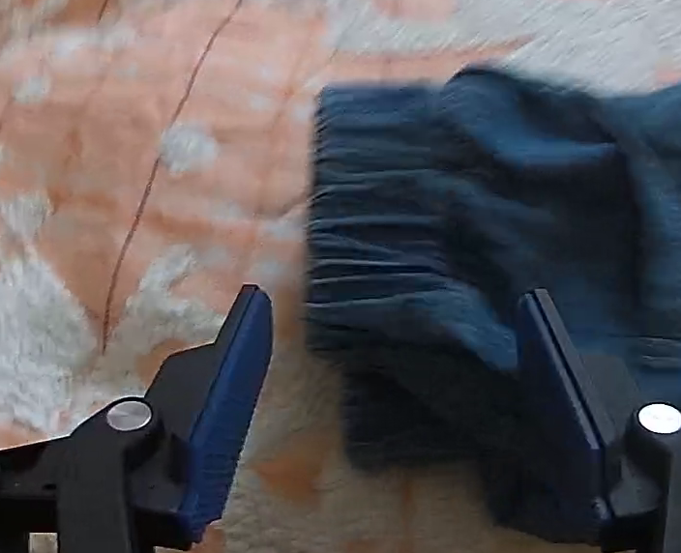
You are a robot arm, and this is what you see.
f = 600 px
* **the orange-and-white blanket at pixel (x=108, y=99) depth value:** 8.8 inches
